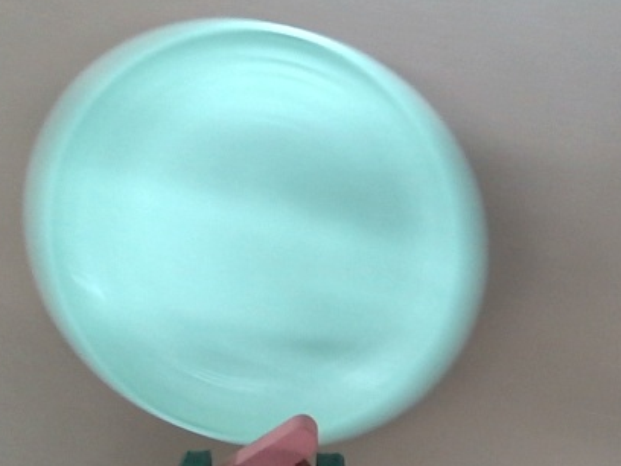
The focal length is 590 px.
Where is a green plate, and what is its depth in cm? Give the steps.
Location: (257, 232)
Opposite edges: (26, 231), (484, 231)
Size in pixels = 484 − 26 = 458 px
Actual size ≈ 21.1 cm
Distance from the camera = focal length × actual size ÷ size in pixels = 590 × 21.1 ÷ 458 = 27.2 cm
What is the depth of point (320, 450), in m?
0.327
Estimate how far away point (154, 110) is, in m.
0.265
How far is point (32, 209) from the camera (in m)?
0.268
